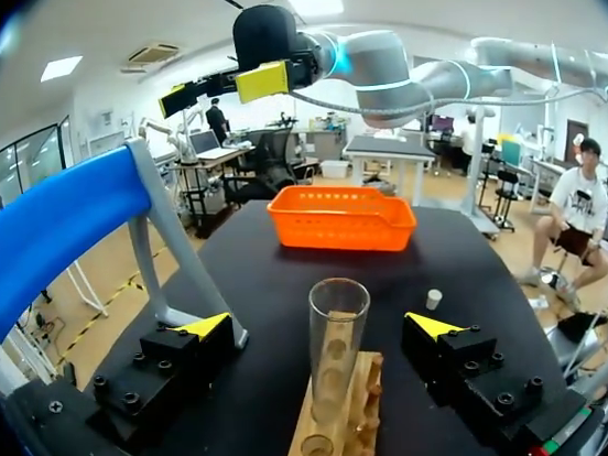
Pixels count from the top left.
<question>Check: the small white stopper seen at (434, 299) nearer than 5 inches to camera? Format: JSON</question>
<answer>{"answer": false}</answer>
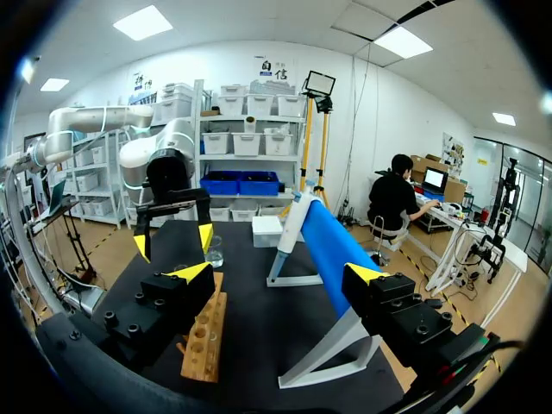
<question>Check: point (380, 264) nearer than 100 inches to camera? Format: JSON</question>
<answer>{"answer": true}</answer>
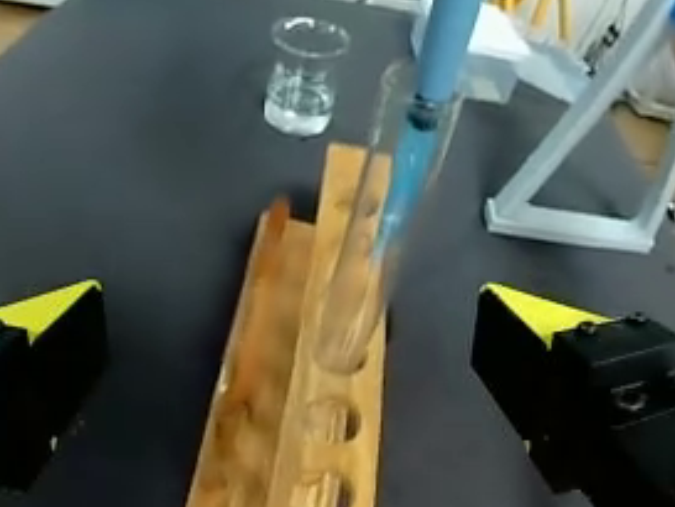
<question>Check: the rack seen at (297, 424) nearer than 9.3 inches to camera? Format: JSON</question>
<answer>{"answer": true}</answer>
